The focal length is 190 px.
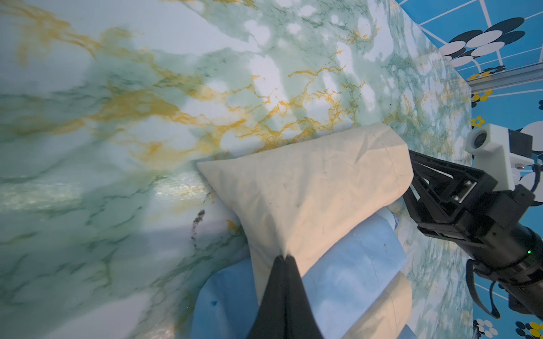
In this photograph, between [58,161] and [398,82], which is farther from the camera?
[398,82]

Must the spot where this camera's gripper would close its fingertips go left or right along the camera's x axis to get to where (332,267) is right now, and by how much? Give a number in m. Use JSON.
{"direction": "right", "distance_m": 0.034}

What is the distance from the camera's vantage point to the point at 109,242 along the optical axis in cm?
8.8

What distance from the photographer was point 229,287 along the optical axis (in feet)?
0.332

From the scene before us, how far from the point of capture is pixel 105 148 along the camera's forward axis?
8.8 centimetres

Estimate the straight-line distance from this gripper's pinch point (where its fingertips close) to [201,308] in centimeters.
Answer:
4.7

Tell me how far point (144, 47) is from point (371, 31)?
245 mm

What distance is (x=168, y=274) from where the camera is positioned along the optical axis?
0.337 feet

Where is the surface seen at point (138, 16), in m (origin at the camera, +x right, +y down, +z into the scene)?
(-0.071, -0.068, 0.095)

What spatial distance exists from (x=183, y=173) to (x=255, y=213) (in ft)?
0.151

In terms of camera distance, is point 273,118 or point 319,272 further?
point 273,118

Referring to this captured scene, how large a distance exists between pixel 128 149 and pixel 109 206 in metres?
0.026

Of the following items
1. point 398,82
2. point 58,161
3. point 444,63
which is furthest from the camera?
point 444,63

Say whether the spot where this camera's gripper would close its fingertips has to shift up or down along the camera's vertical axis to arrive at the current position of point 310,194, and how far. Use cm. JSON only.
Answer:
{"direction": "up", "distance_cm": 3.1}

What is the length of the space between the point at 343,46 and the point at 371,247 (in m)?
0.182

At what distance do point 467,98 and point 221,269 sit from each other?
0.768 meters

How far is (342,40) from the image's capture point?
0.197 metres

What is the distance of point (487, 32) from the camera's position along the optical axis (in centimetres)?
40.0

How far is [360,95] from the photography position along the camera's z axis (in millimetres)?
217

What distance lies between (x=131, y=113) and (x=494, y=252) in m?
0.307

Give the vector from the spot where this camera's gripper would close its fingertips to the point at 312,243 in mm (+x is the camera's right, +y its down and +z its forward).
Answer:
(18, -7, 10)

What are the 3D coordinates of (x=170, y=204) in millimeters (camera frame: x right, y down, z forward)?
(-59, 23, 104)

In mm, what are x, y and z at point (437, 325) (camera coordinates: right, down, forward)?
(316, 311, 379)

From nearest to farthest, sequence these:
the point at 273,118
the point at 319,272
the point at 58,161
the point at 58,161, the point at 319,272, the point at 273,118

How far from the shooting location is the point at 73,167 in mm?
82

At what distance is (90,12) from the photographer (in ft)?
0.279

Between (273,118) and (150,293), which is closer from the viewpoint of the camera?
(150,293)
